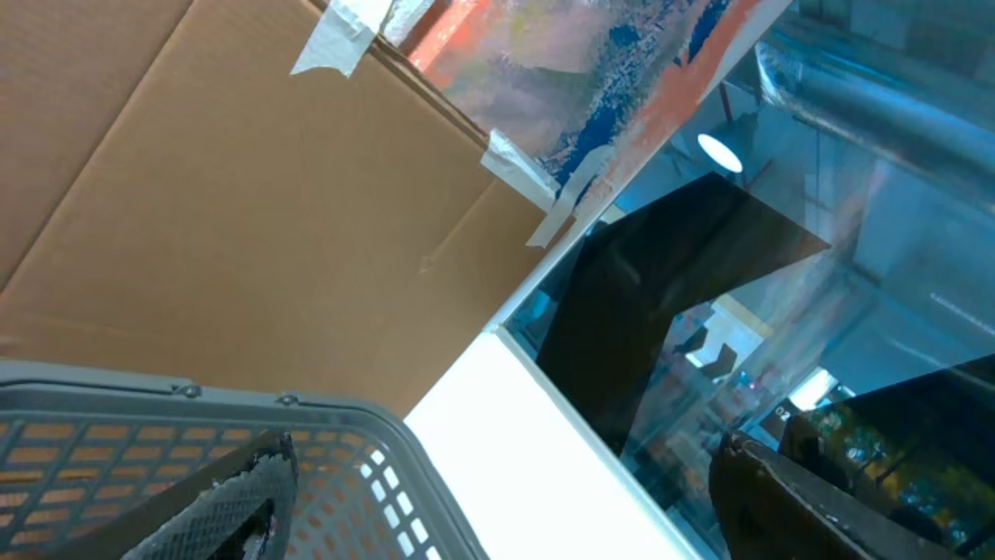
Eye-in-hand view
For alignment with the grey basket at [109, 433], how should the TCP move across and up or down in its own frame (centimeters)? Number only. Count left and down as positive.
30.5, 20.6
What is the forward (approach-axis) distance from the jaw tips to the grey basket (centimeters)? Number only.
22.6
